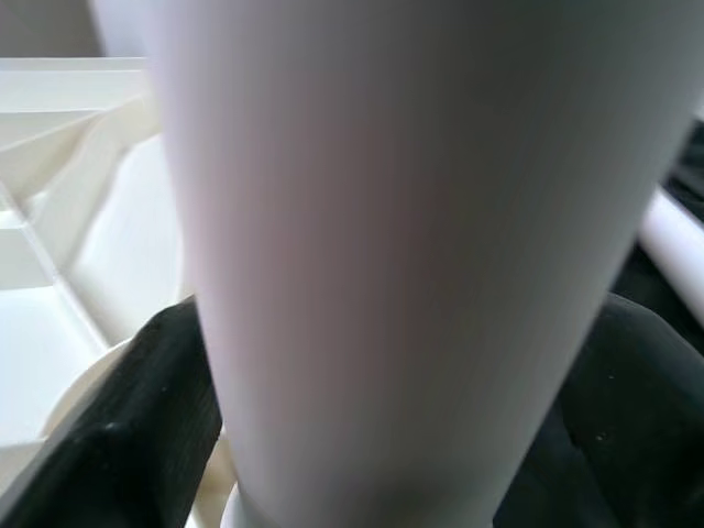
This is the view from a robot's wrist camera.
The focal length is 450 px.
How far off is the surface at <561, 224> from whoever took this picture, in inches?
Approx. 1.9 inches.
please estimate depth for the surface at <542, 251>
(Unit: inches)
Approx. 1.9 inches.
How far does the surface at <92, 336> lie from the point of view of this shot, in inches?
Approx. 7.5 inches.
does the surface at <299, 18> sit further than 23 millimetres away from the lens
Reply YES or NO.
YES.
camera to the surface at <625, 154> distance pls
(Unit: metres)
Approx. 0.046 metres.
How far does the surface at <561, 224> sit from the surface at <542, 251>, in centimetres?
Approx. 0.3 centimetres.
